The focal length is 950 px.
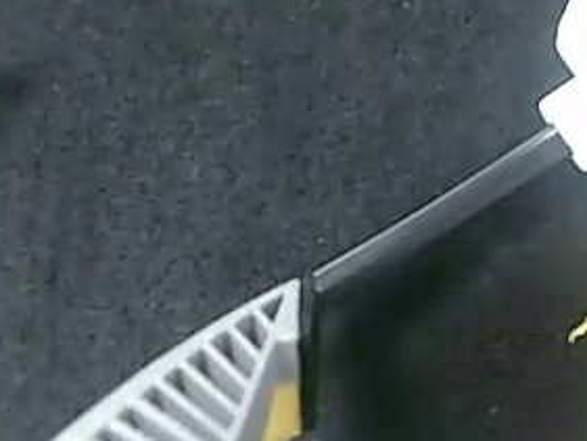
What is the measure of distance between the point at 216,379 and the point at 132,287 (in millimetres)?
40

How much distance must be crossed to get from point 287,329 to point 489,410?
3.9 cm

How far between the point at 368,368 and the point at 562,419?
0.093 ft

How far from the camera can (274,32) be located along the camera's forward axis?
143 millimetres

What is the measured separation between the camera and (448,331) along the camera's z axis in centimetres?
13.8

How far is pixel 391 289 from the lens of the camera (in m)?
0.139

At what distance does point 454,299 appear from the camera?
137 mm

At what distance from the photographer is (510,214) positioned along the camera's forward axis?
0.136 m

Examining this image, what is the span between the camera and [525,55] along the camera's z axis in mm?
136

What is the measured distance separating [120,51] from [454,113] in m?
0.052

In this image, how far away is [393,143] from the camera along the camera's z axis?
139mm

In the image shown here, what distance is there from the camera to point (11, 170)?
0.490 ft

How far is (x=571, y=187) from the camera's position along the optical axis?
135 mm

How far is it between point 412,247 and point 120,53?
54 millimetres

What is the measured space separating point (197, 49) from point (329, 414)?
58 millimetres

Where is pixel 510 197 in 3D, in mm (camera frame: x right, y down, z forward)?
(32, -3, 136)

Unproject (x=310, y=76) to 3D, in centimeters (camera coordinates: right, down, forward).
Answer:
(0.2, -2.2, 14.2)

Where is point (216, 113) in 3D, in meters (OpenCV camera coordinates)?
(-0.012, -0.016, 0.144)
